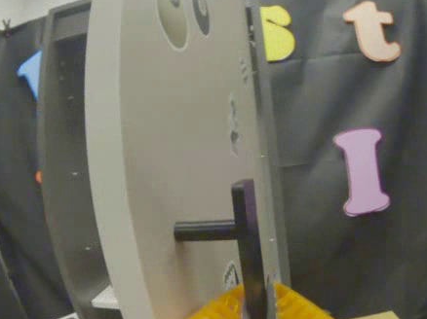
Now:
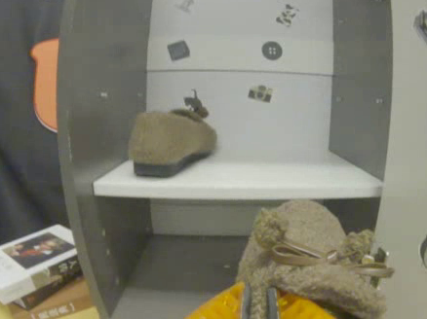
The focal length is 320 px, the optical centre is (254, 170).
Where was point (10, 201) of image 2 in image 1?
[40, 293]
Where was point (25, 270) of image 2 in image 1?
out of view
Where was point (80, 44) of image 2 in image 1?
[62, 221]
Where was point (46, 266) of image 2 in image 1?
out of view
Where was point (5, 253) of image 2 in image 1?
out of view
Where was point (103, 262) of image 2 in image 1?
out of view
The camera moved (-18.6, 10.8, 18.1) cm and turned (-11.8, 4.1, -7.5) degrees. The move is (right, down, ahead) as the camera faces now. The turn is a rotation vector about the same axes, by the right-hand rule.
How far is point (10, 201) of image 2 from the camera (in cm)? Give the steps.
Same point in image 1: (40, 293)
Lens distortion: too large to triangulate
Estimated depth ~ 70.3 cm
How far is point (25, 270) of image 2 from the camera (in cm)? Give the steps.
Same point in image 1: out of view, so can't triangulate
Estimated depth ~ 42.3 cm
